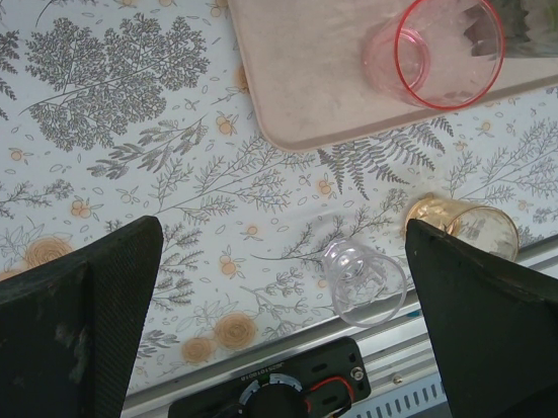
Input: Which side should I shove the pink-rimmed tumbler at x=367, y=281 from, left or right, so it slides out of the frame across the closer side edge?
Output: left
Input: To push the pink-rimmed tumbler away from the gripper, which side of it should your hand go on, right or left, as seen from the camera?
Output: left
